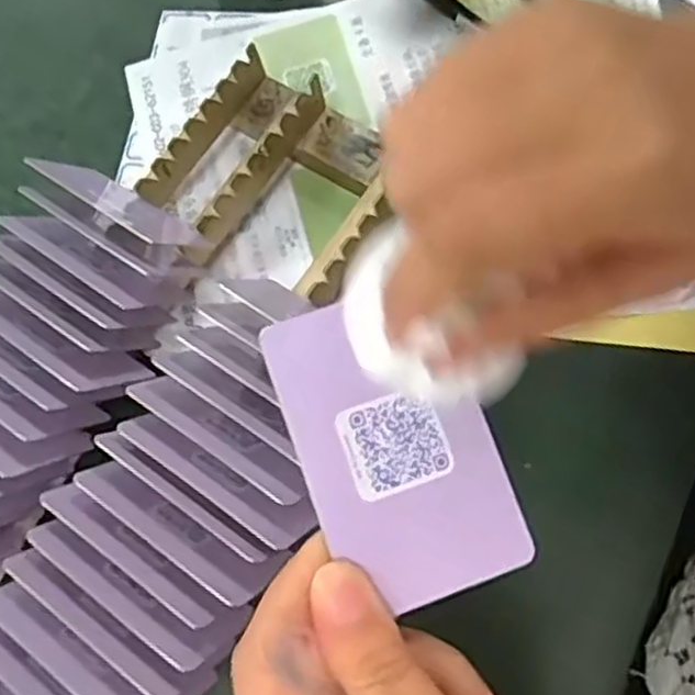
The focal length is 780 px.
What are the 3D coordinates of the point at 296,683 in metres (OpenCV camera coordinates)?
(-0.012, 0.080, 0.190)

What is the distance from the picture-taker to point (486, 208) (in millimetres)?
167

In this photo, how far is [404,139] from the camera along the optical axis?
7.16 inches

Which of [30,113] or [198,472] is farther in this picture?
[30,113]

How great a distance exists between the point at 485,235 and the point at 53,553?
8.87 inches

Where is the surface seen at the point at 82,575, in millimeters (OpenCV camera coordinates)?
(-101, 87, 302)

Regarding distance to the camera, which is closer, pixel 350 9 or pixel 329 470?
pixel 329 470

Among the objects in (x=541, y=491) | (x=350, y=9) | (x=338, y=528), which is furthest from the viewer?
(x=350, y=9)

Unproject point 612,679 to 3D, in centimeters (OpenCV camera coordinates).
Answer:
(11.3, 14.1, 34.3)

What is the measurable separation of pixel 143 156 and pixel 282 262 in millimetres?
114

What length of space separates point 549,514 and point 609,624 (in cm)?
5.2

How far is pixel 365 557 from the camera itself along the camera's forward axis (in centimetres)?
21.5

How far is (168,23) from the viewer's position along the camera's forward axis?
47.8 centimetres

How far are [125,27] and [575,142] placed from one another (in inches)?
15.74

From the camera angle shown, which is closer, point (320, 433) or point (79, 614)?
point (320, 433)

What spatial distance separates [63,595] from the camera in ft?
0.988

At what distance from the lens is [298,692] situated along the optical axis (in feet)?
0.618

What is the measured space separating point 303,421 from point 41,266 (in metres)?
0.186

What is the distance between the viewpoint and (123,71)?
471mm

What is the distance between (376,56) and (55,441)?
0.282 metres

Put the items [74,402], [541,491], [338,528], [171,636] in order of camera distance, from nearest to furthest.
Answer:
[338,528]
[171,636]
[74,402]
[541,491]

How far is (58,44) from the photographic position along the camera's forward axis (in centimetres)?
47.9

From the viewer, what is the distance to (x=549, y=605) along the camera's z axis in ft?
1.160
